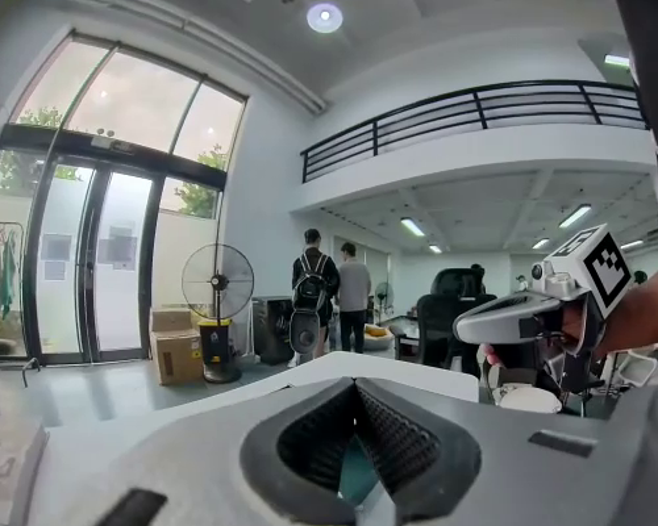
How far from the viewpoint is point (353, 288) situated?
2604mm

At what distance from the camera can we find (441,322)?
0.967m

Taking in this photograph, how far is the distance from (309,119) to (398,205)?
9.688 ft

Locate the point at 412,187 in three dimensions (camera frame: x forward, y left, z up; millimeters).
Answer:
(2923, -1302, 1232)

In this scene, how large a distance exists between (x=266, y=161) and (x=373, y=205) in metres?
2.230

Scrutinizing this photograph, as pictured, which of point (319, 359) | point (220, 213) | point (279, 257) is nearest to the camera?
point (319, 359)

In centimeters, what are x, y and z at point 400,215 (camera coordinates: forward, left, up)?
(426.3, -159.3, 110.7)

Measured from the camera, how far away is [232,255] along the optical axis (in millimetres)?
2221

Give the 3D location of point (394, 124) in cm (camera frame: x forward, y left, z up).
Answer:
(276.7, -98.0, 225.3)

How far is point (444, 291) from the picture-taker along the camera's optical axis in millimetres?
1003

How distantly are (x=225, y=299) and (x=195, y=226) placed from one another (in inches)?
53.57

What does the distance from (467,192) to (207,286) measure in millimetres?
4121

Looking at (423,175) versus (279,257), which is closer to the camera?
(423,175)

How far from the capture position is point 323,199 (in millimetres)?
3375

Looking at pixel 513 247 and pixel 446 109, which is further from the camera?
pixel 513 247

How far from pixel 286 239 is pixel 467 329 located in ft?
12.294

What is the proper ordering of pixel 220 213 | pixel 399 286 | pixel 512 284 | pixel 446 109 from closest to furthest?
pixel 446 109
pixel 220 213
pixel 512 284
pixel 399 286

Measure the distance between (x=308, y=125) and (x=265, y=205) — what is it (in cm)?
238.4

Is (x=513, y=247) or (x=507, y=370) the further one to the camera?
(x=513, y=247)

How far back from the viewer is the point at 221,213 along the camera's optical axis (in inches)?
118.07

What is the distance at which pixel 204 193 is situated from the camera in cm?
291.1

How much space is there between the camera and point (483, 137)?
1.720m

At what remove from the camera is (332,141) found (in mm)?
3635
